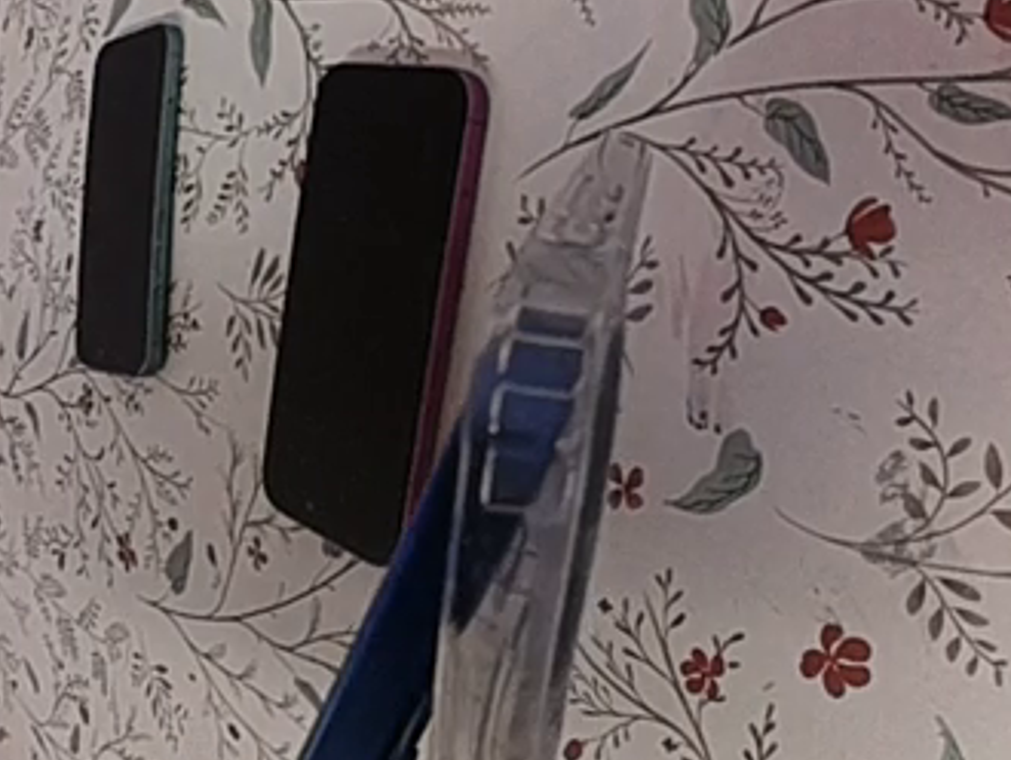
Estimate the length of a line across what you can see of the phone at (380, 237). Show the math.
True span ≈ 14.4 cm
Endpoints: (336, 541), (406, 68)
Span in the image = √((406 − 336)² + (541 − 68)²) = 478 px
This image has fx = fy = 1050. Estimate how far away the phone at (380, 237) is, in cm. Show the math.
Distance = focal length × true span / span in the image = 1050 × 14.4 / 478 = 31.6 cm
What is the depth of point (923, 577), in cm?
19.6
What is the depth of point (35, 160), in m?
0.524
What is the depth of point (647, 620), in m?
0.245
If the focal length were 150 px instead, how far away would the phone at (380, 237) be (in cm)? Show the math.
Distance = focal length × true span / span in the image = 150 × 14.4 / 478 = 4.5 cm
